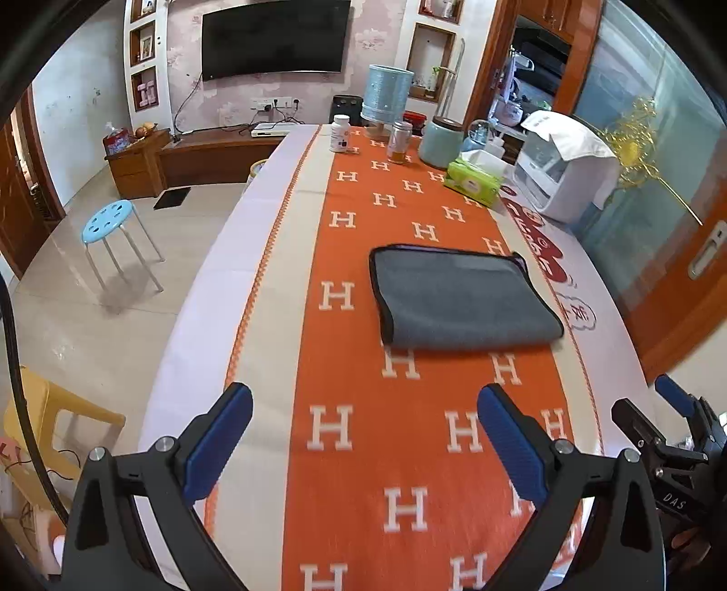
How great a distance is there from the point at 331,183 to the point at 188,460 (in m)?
0.579

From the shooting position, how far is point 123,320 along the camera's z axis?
105.6cm

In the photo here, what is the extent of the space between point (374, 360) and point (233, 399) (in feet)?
0.780

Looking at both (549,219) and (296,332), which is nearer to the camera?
(296,332)

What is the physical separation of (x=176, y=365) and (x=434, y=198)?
0.572m

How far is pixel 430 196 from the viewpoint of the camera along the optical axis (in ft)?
1.887

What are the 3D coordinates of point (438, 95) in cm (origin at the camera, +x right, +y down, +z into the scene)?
(56.2, -156.9, 156.4)

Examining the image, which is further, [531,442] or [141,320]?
[141,320]

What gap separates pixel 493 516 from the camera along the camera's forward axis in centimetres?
21.7

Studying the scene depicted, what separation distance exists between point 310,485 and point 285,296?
234mm

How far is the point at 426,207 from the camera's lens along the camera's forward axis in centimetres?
54.2

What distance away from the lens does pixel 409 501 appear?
0.747 feet

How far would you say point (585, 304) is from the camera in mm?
451

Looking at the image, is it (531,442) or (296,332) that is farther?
(296,332)

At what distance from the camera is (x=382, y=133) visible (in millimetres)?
743

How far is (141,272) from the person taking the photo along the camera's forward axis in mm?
1243

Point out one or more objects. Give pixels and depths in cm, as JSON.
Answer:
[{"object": "worktop", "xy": [194, 328], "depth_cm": 31.0}]

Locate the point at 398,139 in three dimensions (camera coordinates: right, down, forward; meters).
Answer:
(0.092, -0.426, 0.612)
